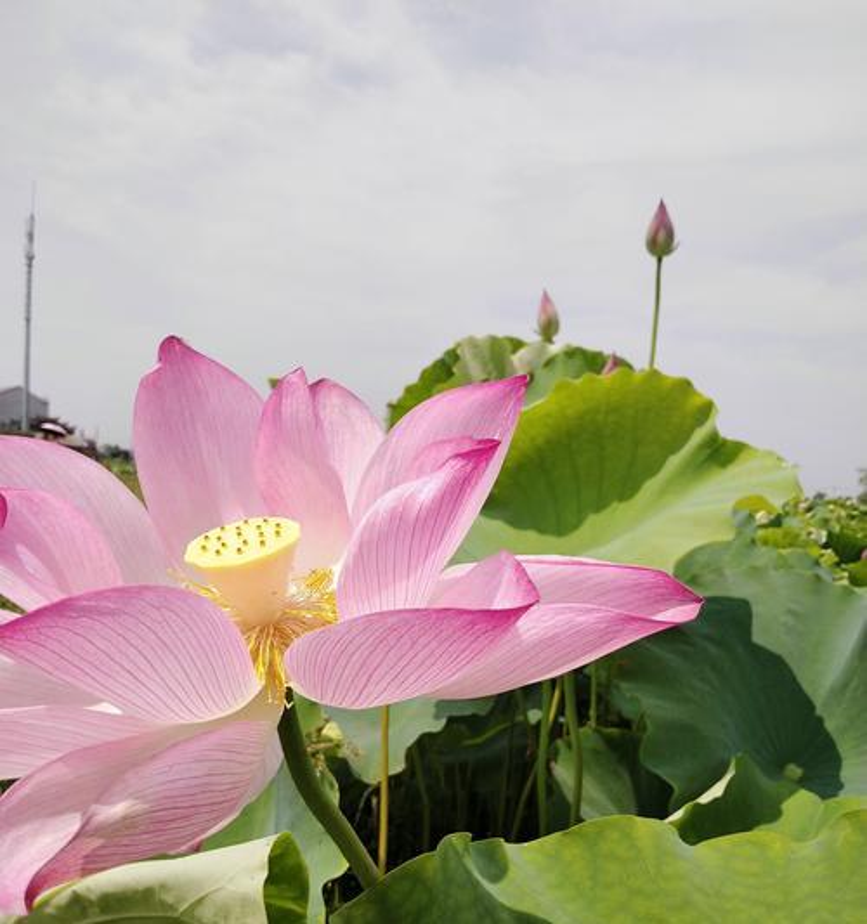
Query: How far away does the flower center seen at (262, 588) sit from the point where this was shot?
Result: 507mm
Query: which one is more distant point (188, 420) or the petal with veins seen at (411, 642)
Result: point (188, 420)
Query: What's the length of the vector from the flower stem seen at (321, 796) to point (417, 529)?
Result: 89mm
